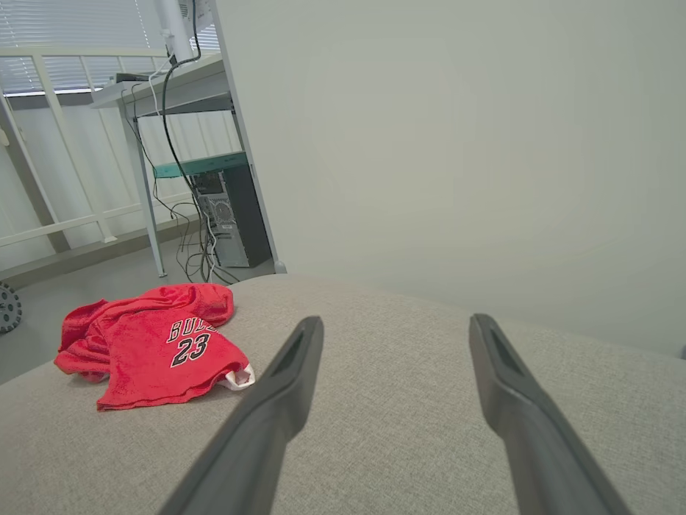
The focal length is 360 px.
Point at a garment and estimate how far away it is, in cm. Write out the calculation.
Position in the image: (153, 346)
Edge pixels: (60, 370), (220, 334)
Apparent size = √((220 - 60)² + (370 - 334)²) = 164 px
Actual size ≈ 15.1 cm
Distance = focal length · actual size / apparent size = 360 · 15.1 / 164 = 33.1 cm
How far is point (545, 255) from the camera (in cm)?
60.1
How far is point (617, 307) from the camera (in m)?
0.563
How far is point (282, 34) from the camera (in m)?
0.739
